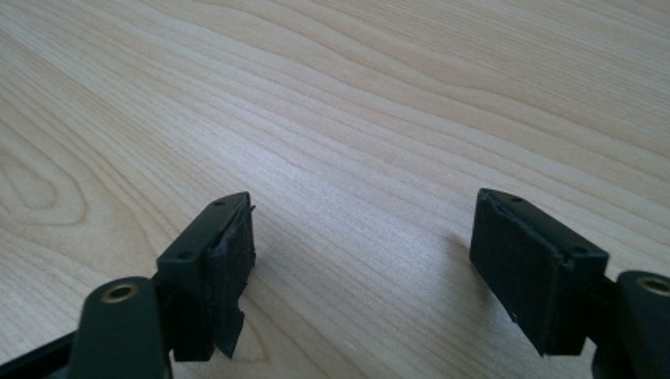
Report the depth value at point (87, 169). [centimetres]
It's 12.4 centimetres away.
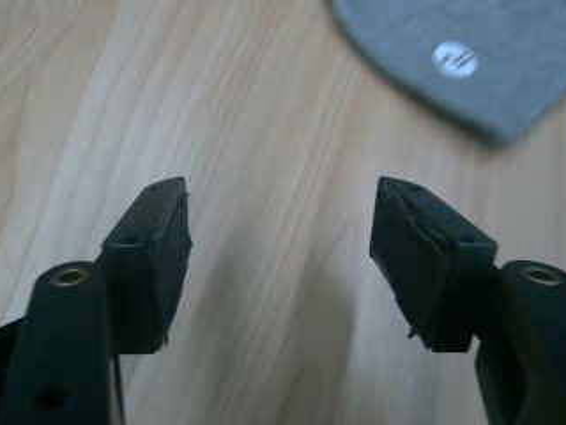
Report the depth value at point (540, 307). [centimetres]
It's 6.4 centimetres away.
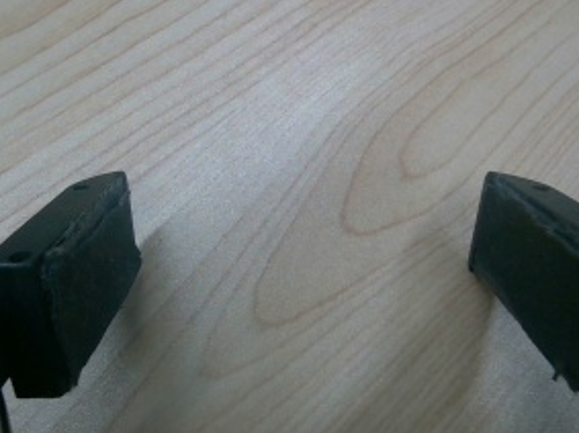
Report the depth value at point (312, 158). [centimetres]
It's 11.3 centimetres away.
